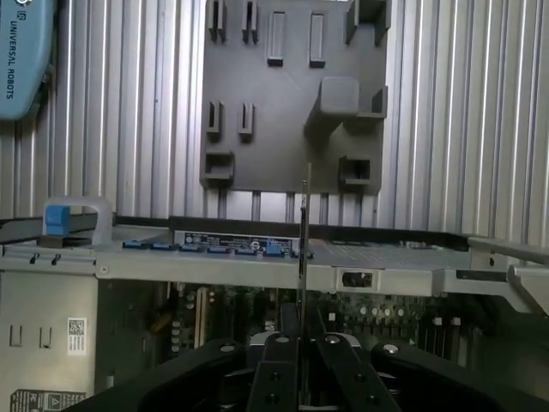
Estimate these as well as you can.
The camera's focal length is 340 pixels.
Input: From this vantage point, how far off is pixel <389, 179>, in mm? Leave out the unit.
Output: 392
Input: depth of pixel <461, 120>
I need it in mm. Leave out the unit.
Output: 392
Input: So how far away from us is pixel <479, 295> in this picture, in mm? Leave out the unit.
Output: 340
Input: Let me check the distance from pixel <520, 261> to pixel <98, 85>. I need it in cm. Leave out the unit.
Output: 45.5
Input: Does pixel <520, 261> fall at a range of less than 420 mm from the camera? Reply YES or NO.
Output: YES
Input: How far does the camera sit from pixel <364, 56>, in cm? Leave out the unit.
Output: 38.1
